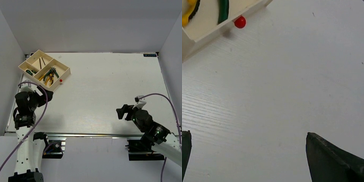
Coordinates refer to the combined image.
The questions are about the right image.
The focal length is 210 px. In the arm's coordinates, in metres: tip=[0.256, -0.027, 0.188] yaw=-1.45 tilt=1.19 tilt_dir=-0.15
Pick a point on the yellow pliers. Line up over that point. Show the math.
Yellow pliers: pixel (190, 7)
Going straight down, the gripper lands at: (184, 148)
Error right in the image: about -0.014 m (as if seen from straight overhead; perspective puts the point's pixel right of the landing spot)
Error up in the image: about 0.210 m
Image right, in the arm's axes = (cos(yaw), sin(yaw)) = (cos(-1.45), sin(-1.45)) = (0.121, -0.993)
Image up, in the arm's axes = (-sin(yaw), cos(yaw)) = (0.993, 0.121)
Move = error right * image right + error up * image up = -0.014 * (0.121, -0.993) + 0.210 * (0.993, 0.121) = (0.207, 0.039) m
New position = tip + move = (0.256, -0.027) + (0.207, 0.039) = (0.463, 0.012) m
Length of the move = sqrt(0.207^2 + 0.039^2) = 0.211 m
Lined up to begin with (within 0.02 m)? 0.211 >= 0.02, so no
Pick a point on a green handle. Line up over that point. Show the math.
Green handle: pixel (223, 2)
Going straight down, the gripper lands at: (184, 148)
Error right in the image: about 0.038 m
Error up in the image: about 0.241 m
Image right, in the arm's axes = (cos(yaw), sin(yaw)) = (cos(-1.45), sin(-1.45)) = (0.121, -0.993)
Image up, in the arm's axes = (-sin(yaw), cos(yaw)) = (0.993, 0.121)
Move = error right * image right + error up * image up = 0.038 * (0.121, -0.993) + 0.241 * (0.993, 0.121) = (0.244, -0.009) m
New position = tip + move = (0.256, -0.027) + (0.244, -0.009) = (0.500, -0.036) m
Length of the move = sqrt(0.244^2 + (-0.009)^2) = 0.244 m
Lined up to begin with (within 0.02 m)? 0.244 >= 0.02, so no
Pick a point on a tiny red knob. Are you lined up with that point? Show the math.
Tiny red knob: pixel (239, 21)
Going straight down, the gripper lands at: (184, 148)
Error right in the image: about 0.059 m
Error up in the image: about 0.199 m
Image right, in the arm's axes = (cos(yaw), sin(yaw)) = (cos(-1.45), sin(-1.45)) = (0.121, -0.993)
Image up, in the arm's axes = (-sin(yaw), cos(yaw)) = (0.993, 0.121)
Move = error right * image right + error up * image up = 0.059 * (0.121, -0.993) + 0.199 * (0.993, 0.121) = (0.205, -0.035) m
New position = tip + move = (0.256, -0.027) + (0.205, -0.035) = (0.461, -0.062) m
Length of the move = sqrt(0.205^2 + (-0.035)^2) = 0.208 m
Lined up (within 0.02 m)? 0.208 >= 0.02, so no
